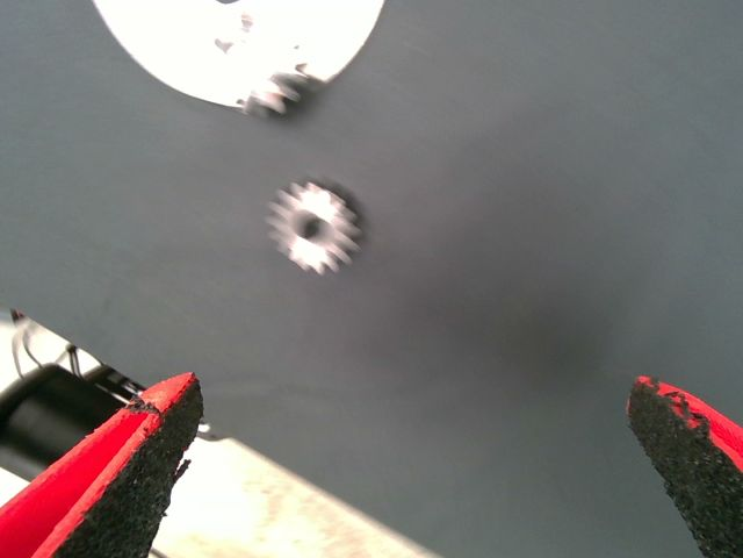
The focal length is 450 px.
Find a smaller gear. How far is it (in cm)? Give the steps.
Position in the image: (316, 231)
Opposite edges: (294, 261), (334, 192)
Size in the image = √((334 − 294)² + (261 − 192)²) = 80 px
True size ≈ 4.0 cm
Distance from the camera = focal length × true size / size in the image = 450 × 4.0 / 80 = 22.5 cm
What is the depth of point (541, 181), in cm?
21.5
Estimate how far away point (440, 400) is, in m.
0.269
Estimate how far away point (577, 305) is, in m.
0.233
